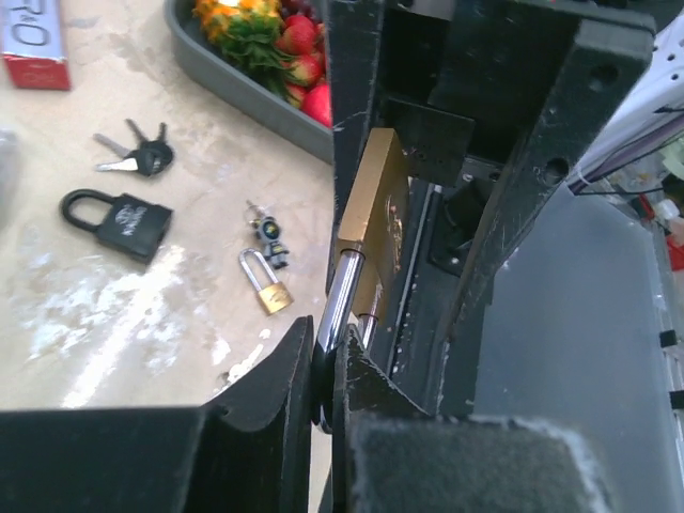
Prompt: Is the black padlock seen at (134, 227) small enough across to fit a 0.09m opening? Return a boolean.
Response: true

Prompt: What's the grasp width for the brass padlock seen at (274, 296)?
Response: roughly 0.028m

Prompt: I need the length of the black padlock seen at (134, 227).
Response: roughly 0.091m

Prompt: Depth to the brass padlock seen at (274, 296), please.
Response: roughly 0.426m

